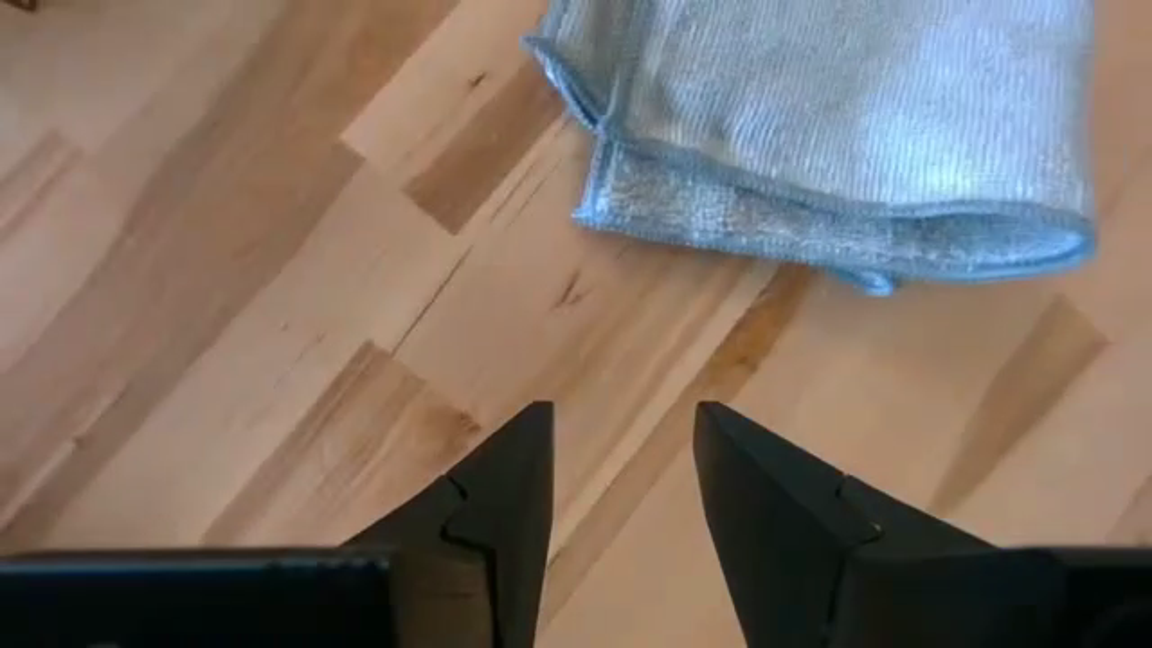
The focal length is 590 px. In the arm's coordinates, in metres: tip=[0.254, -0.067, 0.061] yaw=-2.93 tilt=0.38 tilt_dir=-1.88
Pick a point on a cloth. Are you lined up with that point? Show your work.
Cloth: pixel (846, 135)
Spot straight below the gripper: (566, 385)
Error right in the picture ≈ 0.085 m
Error up in the picture ≈ 0.077 m
Picture right, in the arm's axes = (cos(yaw), sin(yaw)) = (cos(-2.93), sin(-2.93)) = (-0.978, -0.210)
Picture up, in the arm's axes = (-sin(yaw), cos(yaw)) = (0.210, -0.978)
Move = error right · picture right + error up · picture up = 0.085 · (-0.978, -0.210) + 0.077 · (0.210, -0.978) = (-0.067, -0.093) m
New position = tip + move = (0.254, -0.067) + (-0.067, -0.093) = (0.187, -0.160) m
Length of the move = √((-0.067)² + (-0.093)²) = 0.115 m
Lined up (within 0.02 m)? 0.115 ≥ 0.02, so no
